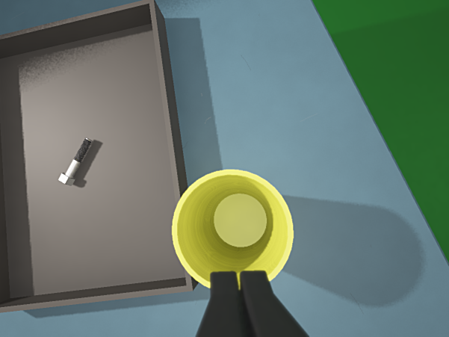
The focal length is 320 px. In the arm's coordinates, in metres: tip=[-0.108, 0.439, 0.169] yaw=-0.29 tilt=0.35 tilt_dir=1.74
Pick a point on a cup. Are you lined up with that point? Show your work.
Cup: pixel (231, 226)
Going straight down, the gripper lands at: (251, 235)
Gap right in the picture ≈ -0.016 m
Gap up in the picture ≈ 0.009 m
Picture right, in the arm's axes = (cos(yaw), sin(yaw)) = (cos(-0.29), sin(-0.29)) = (0.958, -0.286)
Picture up, in the arm's axes = (-sin(yaw), cos(yaw)) = (0.286, 0.958)
Move = gap right * picture right + gap up * picture up = -0.016 * (0.958, -0.286) + 0.009 * (0.286, 0.958) = (-0.013, 0.013) m
Goal = tip + move = (-0.108, 0.439) + (-0.013, 0.013) = (-0.121, 0.452) m
Length of the move = sqrt((-0.013)^2 + 0.013^2) = 0.018 m
Lined up (within 0.02 m)? 0.018 < 0.02, so yes
